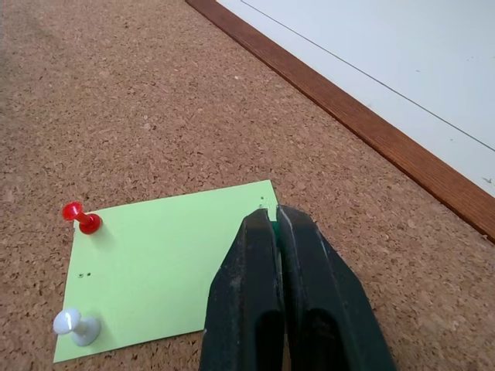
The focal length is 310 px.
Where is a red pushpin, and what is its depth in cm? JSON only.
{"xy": [77, 216], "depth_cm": 10.0}
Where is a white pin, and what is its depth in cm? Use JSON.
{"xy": [71, 325], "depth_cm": 8.3}
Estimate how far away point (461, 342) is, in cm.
9.0
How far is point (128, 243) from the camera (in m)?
0.107
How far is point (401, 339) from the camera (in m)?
0.090
